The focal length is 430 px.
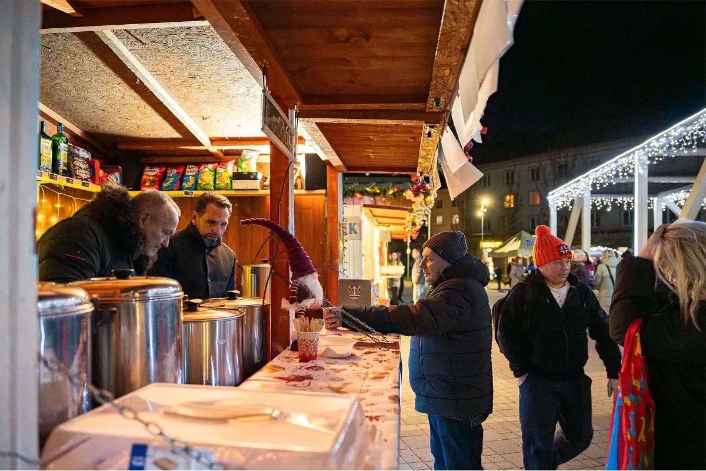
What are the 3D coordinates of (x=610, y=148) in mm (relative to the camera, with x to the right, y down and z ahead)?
(22153, -7502, 37094)

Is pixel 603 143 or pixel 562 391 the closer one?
pixel 562 391

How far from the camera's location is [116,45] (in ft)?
12.4

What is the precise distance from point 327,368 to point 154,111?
13.6 ft

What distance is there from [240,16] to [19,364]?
167 centimetres

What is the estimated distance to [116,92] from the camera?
4.72m

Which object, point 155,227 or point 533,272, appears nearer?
point 155,227

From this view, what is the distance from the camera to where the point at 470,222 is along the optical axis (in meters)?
58.6

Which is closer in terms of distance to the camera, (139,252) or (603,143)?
(139,252)

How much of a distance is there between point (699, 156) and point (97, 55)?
533 inches

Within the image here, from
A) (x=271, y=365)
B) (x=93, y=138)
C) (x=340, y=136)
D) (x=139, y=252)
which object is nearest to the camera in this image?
(x=271, y=365)

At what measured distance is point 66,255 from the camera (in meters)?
2.50

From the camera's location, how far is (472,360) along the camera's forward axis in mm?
3145

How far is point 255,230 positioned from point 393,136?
3002 mm

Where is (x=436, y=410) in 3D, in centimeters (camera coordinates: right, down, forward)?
(60, 127, 314)

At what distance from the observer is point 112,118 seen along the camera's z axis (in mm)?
5312

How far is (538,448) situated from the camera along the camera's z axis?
3.41 meters

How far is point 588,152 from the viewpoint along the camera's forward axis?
3925 cm

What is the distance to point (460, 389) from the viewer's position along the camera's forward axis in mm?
3100

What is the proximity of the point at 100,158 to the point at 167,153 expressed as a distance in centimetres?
89

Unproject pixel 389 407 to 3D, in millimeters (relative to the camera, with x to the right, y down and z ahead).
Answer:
(166, 777, 1950)

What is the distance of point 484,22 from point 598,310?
288cm

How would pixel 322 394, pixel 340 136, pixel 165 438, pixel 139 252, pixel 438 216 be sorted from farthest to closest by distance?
pixel 438 216, pixel 340 136, pixel 139 252, pixel 322 394, pixel 165 438
